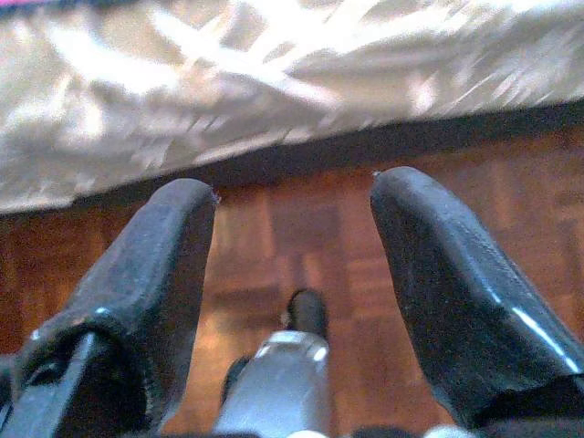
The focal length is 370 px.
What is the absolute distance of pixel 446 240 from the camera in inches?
2.52

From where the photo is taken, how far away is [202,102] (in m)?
0.291

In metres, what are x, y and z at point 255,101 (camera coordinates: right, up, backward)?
(-0.029, 0.095, -0.297)

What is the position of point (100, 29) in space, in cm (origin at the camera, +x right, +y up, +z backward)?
(-14.2, 14.0, -26.6)

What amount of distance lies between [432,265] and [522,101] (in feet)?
1.343

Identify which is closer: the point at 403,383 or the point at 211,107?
the point at 211,107

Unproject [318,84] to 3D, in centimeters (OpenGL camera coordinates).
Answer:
(2.2, 11.0, -29.8)

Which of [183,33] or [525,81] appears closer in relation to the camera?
[183,33]

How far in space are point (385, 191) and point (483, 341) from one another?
4.4cm

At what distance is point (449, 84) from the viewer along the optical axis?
1.077 ft

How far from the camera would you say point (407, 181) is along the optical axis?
8.4 cm

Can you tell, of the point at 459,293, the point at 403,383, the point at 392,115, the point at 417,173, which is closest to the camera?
the point at 459,293

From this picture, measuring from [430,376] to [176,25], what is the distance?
0.285 meters

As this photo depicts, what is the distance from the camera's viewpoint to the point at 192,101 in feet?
0.951

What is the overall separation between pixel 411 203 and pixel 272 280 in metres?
0.626

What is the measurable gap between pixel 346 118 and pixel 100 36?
208 mm

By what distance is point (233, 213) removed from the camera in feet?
2.286

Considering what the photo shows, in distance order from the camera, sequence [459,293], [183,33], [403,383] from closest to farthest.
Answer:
1. [459,293]
2. [183,33]
3. [403,383]

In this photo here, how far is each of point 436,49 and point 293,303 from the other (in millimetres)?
493

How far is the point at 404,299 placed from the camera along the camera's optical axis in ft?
0.280

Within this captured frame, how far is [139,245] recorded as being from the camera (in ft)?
0.210

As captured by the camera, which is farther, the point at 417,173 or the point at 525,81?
the point at 525,81

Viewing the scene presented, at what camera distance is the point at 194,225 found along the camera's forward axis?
3.05 inches
